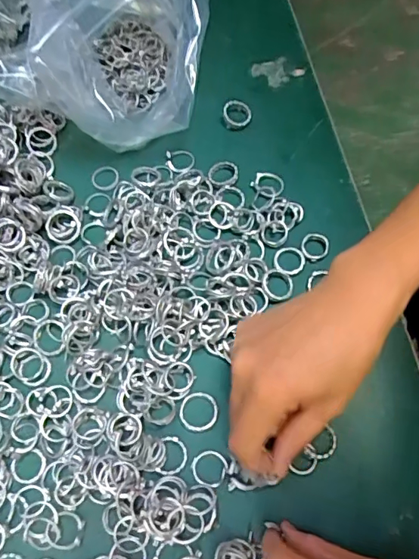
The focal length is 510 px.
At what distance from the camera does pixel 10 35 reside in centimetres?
48.3

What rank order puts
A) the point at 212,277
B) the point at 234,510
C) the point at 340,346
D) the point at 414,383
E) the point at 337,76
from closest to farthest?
the point at 340,346, the point at 234,510, the point at 414,383, the point at 212,277, the point at 337,76

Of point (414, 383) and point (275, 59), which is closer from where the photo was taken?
point (414, 383)

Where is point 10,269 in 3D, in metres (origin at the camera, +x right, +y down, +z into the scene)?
(-0.146, -0.007, 0.374)

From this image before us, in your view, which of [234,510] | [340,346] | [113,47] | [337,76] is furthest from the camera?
[337,76]

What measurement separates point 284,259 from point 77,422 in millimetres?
184

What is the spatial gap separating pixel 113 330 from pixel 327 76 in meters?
1.251

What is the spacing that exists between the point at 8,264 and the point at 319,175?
24.5 centimetres

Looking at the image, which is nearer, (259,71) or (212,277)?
(212,277)

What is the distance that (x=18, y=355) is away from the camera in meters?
0.346

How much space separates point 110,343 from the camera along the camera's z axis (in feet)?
1.161

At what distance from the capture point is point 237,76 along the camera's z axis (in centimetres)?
45.6

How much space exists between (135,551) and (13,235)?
238 mm

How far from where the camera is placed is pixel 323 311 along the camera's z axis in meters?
0.271

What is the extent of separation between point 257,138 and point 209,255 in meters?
0.114

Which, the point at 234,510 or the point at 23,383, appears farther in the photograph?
the point at 23,383

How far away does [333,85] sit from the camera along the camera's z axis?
1.398 m

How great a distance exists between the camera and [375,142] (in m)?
1.364

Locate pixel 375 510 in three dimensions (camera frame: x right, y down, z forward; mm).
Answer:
(99, 139, 294)

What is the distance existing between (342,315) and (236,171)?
0.584 ft

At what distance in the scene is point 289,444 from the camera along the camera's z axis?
0.284 meters

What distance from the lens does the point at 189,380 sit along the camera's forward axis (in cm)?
33.6

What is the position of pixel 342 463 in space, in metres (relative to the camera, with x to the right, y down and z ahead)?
(0.083, 0.114, 0.307)
